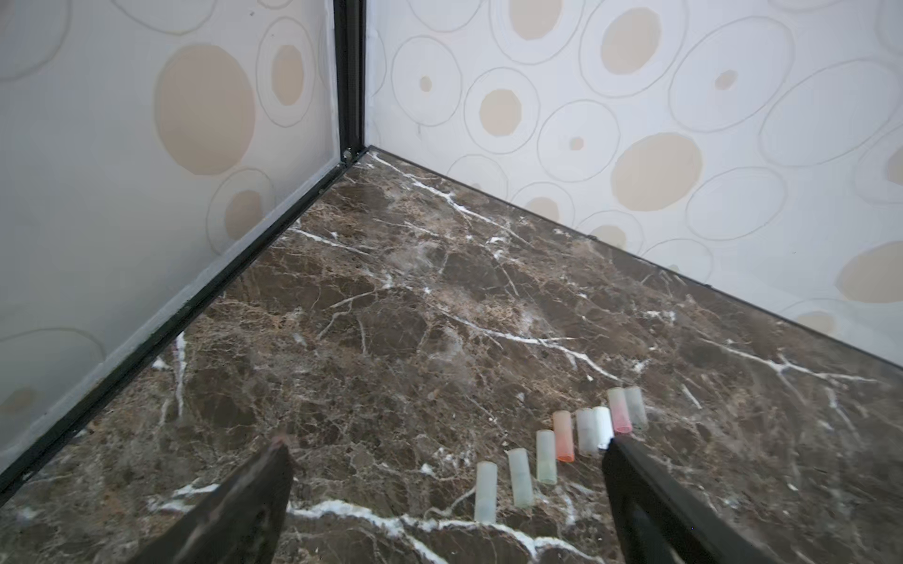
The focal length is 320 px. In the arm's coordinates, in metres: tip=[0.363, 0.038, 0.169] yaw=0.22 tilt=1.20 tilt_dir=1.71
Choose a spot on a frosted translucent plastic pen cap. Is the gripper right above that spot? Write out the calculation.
Frosted translucent plastic pen cap: pixel (518, 465)
Where the gripper would land: (397, 529)
Gap right in the image ≈ 0.090 m
Gap up in the image ≈ 0.038 m
Image right, in the arm's axes = (cos(yaw), sin(yaw)) = (cos(0.22), sin(0.22)) = (0.976, 0.218)
Image up, in the arm's axes = (-sin(yaw), cos(yaw)) = (-0.218, 0.976)
Move = gap right · image right + gap up · image up = 0.090 · (0.976, 0.218) + 0.038 · (-0.218, 0.976) = (0.080, 0.057) m
Goal = tip + move = (0.363, 0.038) + (0.080, 0.057) = (0.443, 0.095) m
Length of the move = √(0.080² + 0.057²) = 0.098 m
Lined up (within 0.02 m)? 0.098 ≥ 0.02, so no
